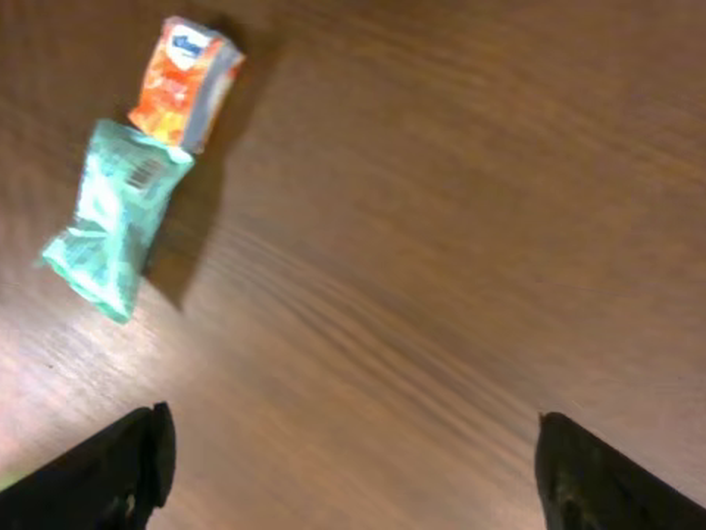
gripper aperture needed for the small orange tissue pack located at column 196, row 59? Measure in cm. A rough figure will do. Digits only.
5
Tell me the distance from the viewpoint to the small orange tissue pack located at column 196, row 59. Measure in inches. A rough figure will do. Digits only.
12
